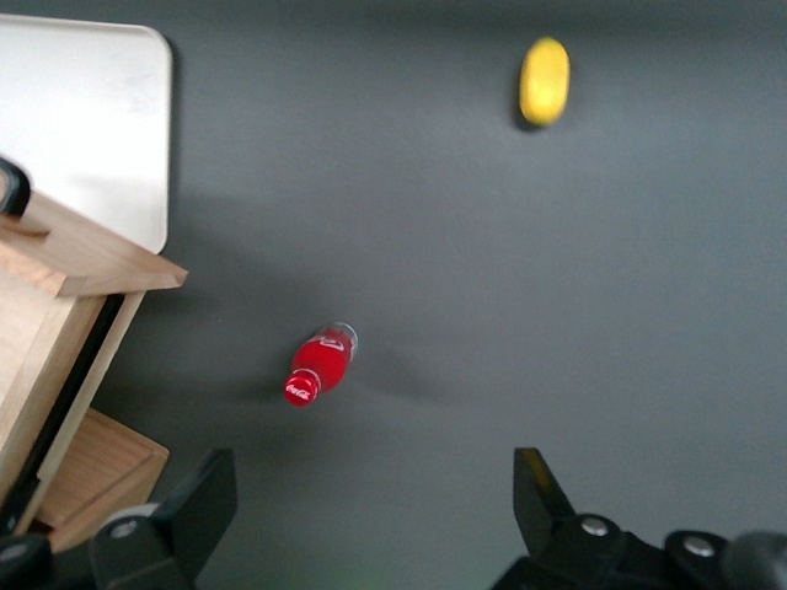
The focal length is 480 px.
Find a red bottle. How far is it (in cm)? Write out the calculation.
Location: (321, 361)
Opposite edges: (296, 352), (344, 376)
Apparent size = sqrt((344 - 296)^2 + (376 - 352)^2) = 54 px
True size ≈ 5.3 cm
Depth = focal length * true size / apparent size = 480 * 5.3 / 54 = 47.1 cm
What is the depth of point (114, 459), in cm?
54.8
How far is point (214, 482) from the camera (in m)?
0.125
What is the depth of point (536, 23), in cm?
54.8
